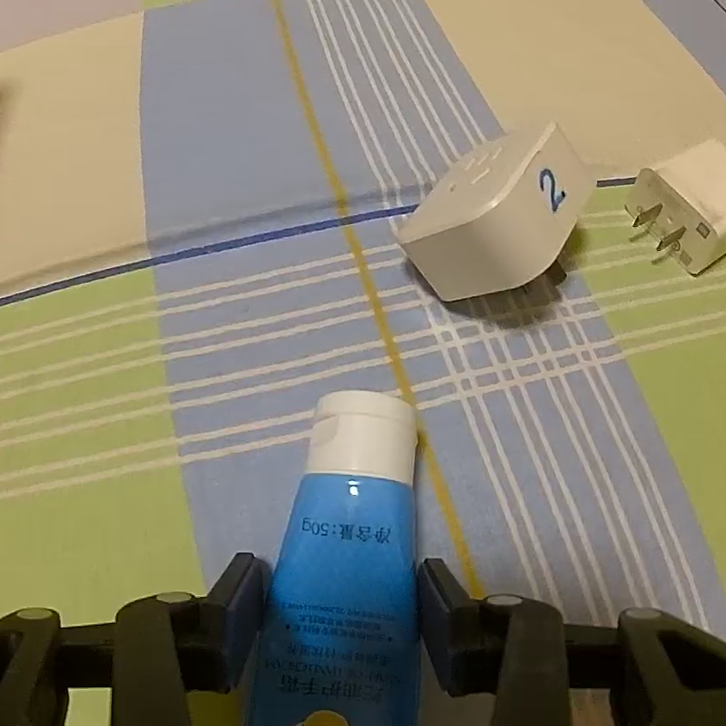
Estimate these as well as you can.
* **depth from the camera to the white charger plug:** 19.8 centimetres
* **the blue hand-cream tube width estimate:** 3.3 centimetres
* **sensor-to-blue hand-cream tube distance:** 14.1 centimetres
